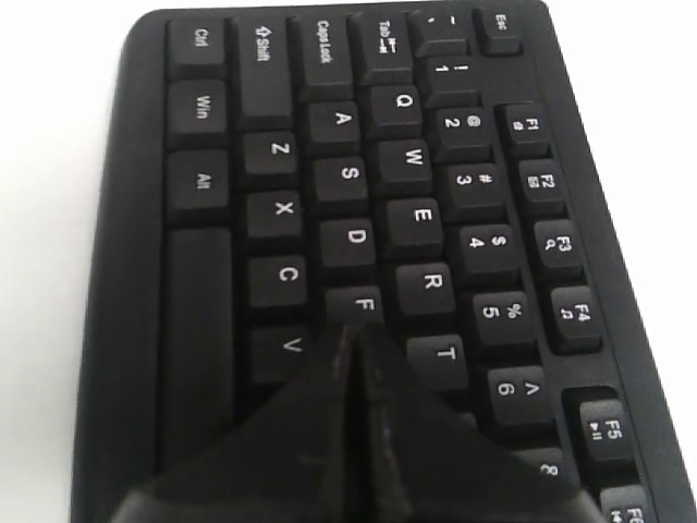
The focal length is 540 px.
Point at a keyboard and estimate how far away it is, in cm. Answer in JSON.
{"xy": [322, 166], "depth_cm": 14.9}
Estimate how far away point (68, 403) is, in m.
0.137
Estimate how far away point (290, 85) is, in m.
0.158
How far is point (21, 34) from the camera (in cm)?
17.5
